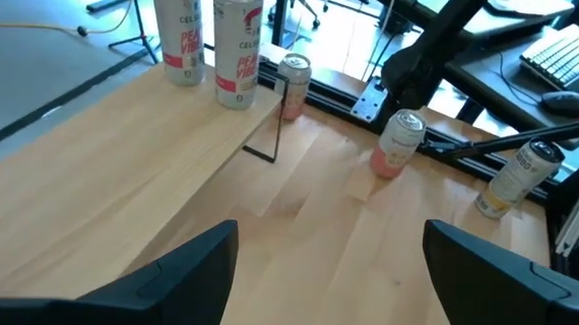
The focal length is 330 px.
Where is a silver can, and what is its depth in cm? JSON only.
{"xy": [246, 36], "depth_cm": 37.8}
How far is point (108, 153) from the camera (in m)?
0.38
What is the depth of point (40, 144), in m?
0.37
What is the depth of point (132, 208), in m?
0.34
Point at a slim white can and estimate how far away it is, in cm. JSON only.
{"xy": [296, 70], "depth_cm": 60.7}
